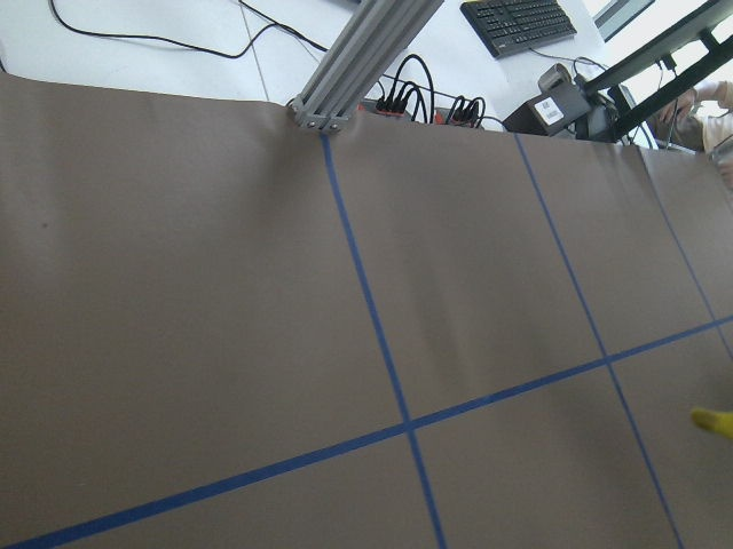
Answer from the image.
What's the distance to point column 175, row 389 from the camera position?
Roughly 18.0 inches from the viewpoint.
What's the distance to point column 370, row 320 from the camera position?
Roughly 23.4 inches from the viewpoint.
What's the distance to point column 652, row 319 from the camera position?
Roughly 36.0 inches from the viewpoint.
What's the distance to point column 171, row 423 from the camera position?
Roughly 17.5 inches from the viewpoint.
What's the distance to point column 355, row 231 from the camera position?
Roughly 25.0 inches from the viewpoint.
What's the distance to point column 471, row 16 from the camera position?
Roughly 46.9 inches from the viewpoint.
